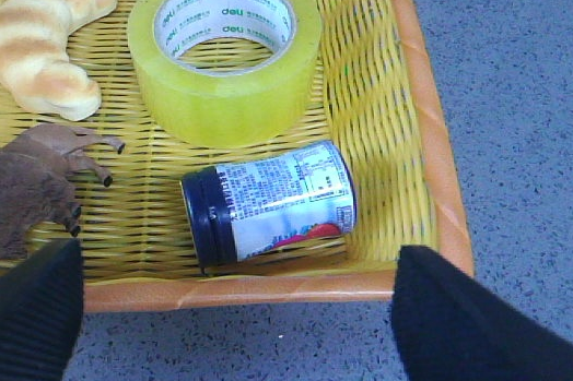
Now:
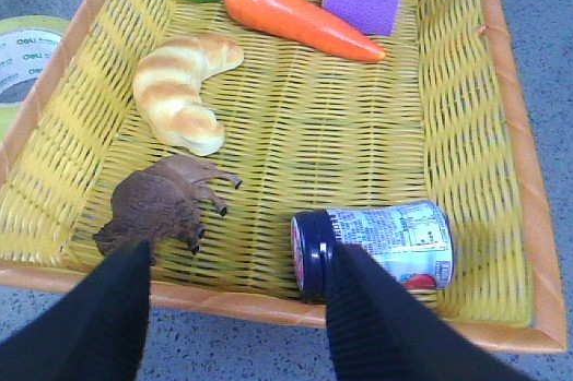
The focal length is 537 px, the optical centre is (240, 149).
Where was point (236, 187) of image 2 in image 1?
[119, 151]
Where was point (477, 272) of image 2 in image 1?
[381, 209]
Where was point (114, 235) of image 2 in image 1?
out of view
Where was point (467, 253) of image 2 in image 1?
[370, 190]
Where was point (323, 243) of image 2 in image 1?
[211, 207]
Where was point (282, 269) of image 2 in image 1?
[180, 235]
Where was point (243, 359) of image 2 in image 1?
[146, 342]
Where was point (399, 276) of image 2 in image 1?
[300, 229]
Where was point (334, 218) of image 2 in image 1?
[223, 177]
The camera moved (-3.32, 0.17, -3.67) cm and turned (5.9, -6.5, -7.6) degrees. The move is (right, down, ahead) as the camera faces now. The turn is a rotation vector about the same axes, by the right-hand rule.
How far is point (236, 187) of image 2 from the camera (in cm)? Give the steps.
Match in image 1: (119, 151)
Lens distortion: small
Without the rotation = (119, 151) rotated by (-5.9, 6.5, 7.6) degrees = (178, 194)
Parallax in x = 178 - 236 = -58 px
Pixels from centre = 178 - 240 = -62 px
Depth = (focal length * move right - pixels from centre * move ahead) / parallax = (537 * (-3.32) - (-62) * (-3.67)) / (-58) = (-1782.84 - 227.54) / (-58) = -2010.38 / (-58) = 34.7 cm
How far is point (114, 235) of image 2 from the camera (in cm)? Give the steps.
Match in image 1: out of view, so can't triangulate
Depth ≈ 30.4 cm
